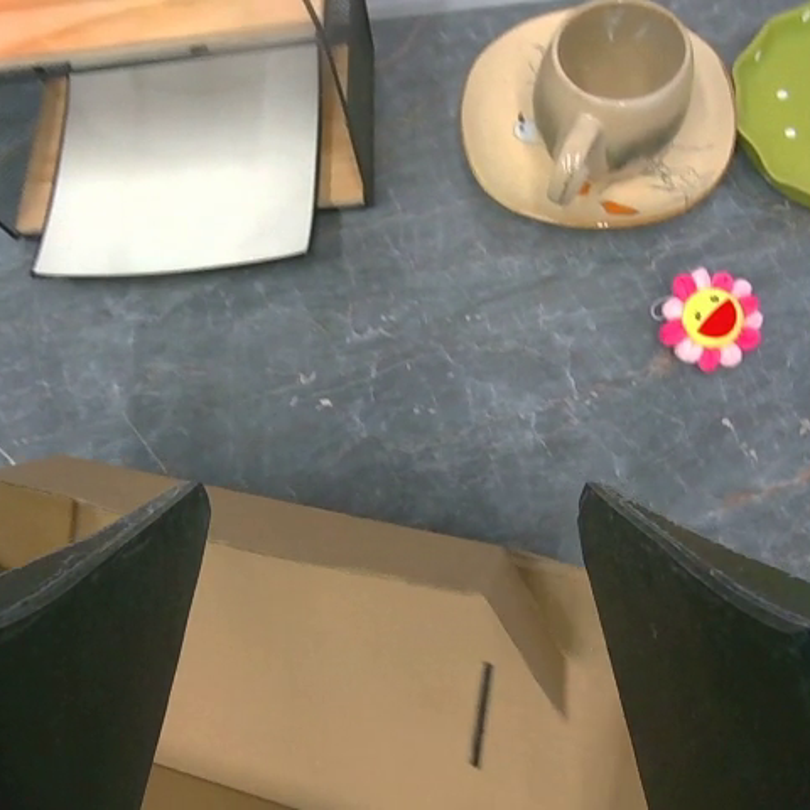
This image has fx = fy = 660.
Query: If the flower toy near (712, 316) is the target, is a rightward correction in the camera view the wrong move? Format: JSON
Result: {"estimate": "no"}
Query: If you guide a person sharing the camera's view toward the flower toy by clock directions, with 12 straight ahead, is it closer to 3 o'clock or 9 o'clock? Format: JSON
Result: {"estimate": "3 o'clock"}
